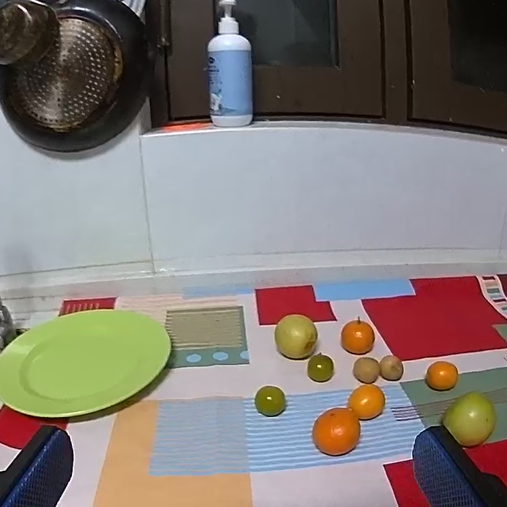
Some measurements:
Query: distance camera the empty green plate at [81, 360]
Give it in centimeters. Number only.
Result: 47
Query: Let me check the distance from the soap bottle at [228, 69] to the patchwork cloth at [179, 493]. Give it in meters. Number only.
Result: 0.51
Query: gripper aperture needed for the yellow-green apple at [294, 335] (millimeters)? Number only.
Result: 49
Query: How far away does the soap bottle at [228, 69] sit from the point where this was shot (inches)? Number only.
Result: 19
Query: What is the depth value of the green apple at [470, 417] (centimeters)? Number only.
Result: 31
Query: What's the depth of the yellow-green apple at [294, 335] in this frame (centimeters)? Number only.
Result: 45
